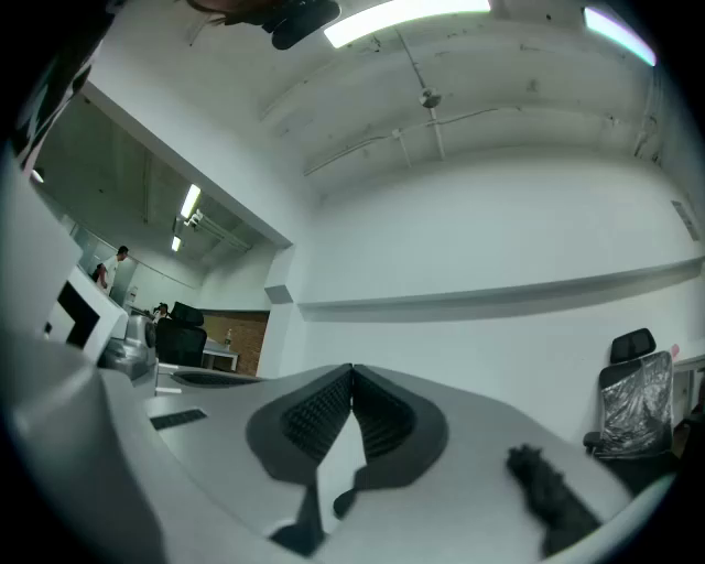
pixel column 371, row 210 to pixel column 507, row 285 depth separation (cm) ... 91
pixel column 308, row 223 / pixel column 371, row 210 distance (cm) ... 89
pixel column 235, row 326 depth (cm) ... 263
